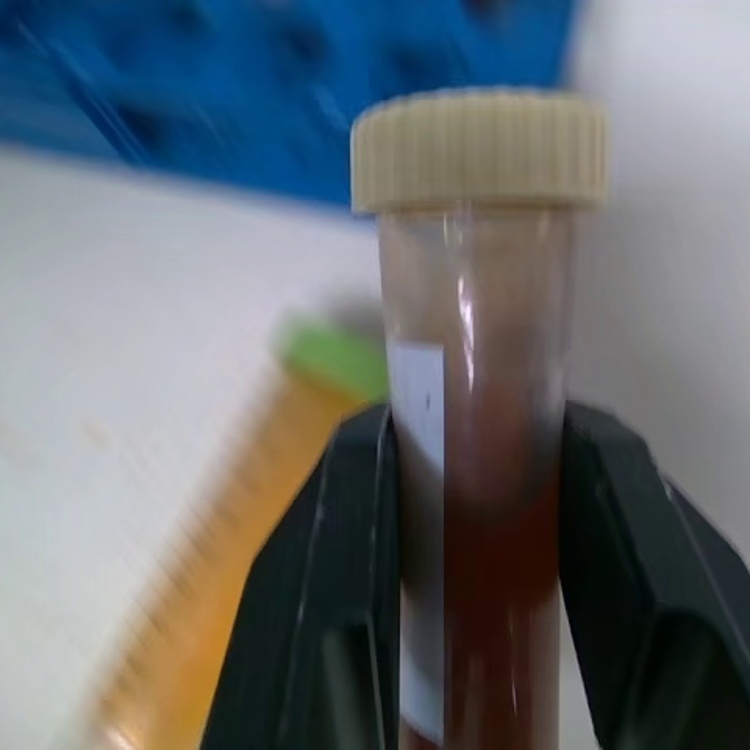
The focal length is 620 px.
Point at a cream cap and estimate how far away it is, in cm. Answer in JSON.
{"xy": [524, 147], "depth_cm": 7.0}
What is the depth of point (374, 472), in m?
0.071
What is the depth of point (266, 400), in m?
0.173
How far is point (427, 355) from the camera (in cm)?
7.7
